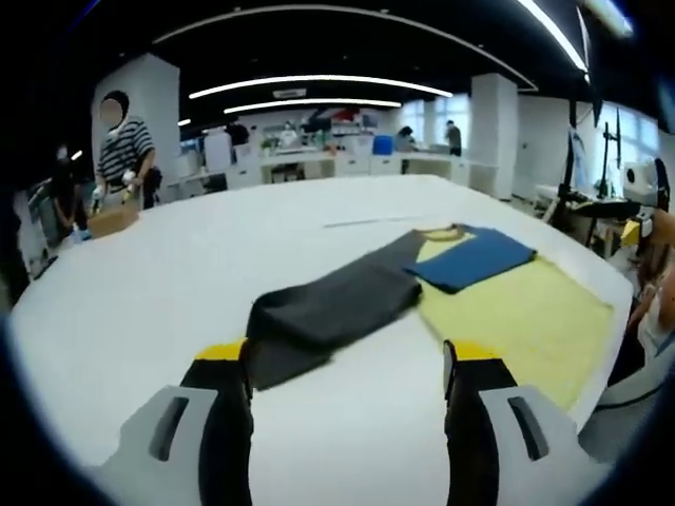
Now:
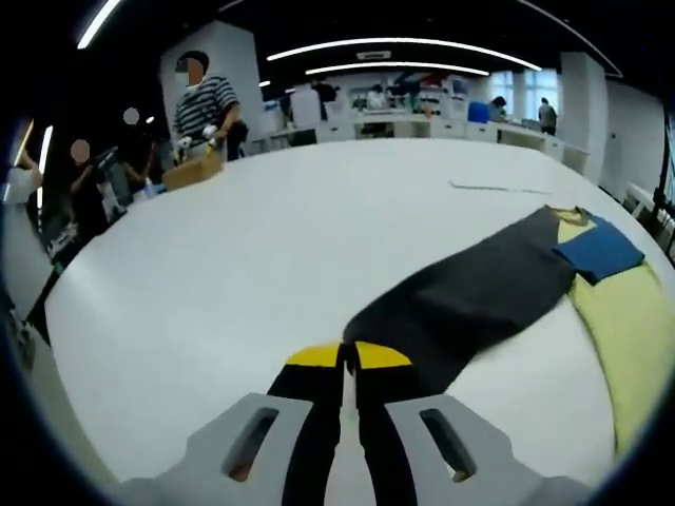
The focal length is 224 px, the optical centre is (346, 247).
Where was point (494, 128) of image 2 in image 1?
[398, 158]
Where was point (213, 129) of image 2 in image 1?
[131, 175]
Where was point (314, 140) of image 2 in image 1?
[225, 184]
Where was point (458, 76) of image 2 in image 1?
[370, 109]
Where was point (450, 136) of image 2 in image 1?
[354, 172]
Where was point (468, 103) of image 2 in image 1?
[373, 137]
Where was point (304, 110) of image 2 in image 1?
[215, 154]
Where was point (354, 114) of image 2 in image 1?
[263, 156]
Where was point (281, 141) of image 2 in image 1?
[195, 185]
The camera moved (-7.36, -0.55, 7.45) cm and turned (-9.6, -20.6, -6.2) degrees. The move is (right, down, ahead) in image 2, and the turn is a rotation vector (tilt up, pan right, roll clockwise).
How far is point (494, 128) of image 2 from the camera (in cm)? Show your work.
Same point in image 1: (398, 158)
Lens distortion: too large to triangulate
Depth by eye ~ 178.3 cm
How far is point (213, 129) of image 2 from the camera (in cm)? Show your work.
Same point in image 1: (131, 175)
Lens distortion: too large to triangulate
Depth by eye ~ 91.0 cm
